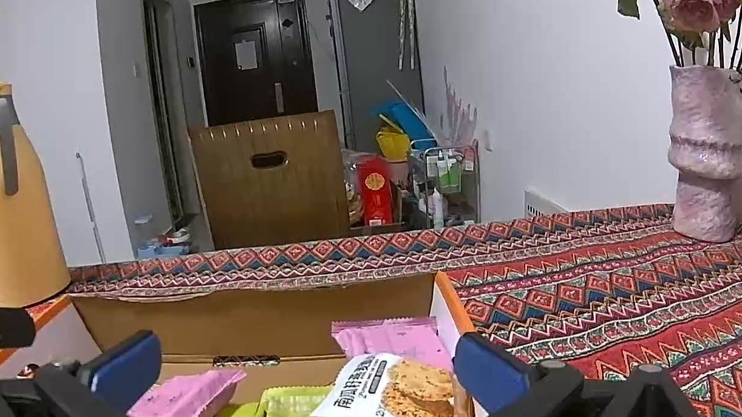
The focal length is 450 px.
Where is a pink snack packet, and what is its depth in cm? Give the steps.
Position in the image: (411, 337)
Endpoints: (331, 330), (441, 344)
Apparent span = sqrt((441 - 331)^2 + (344 - 330)^2) = 111 px
Physical span ≈ 7.5 cm
Distance from the camera = focal length * physical span / apparent span = 450 * 7.5 / 111 = 30.4 cm
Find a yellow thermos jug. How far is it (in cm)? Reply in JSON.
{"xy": [3, 192], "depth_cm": 48.9}
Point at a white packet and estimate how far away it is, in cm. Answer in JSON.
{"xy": [387, 394], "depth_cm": 20.9}
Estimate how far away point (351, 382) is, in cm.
22.2
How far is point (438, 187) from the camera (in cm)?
194.1
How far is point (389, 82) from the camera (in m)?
2.90
